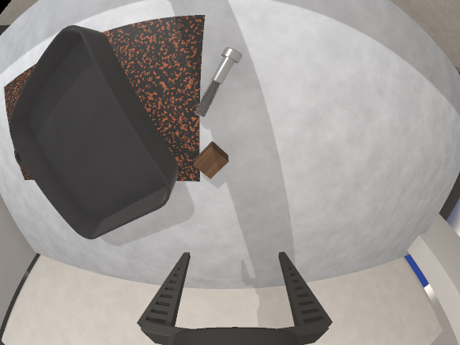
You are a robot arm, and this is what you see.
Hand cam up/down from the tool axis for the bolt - up
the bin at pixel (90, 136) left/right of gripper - left
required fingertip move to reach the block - left 32 mm / up 30 mm / forward 149 mm
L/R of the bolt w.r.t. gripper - left
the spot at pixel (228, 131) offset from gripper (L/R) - left 9 mm
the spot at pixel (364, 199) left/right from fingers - right 305 mm
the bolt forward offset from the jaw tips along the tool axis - 143 mm
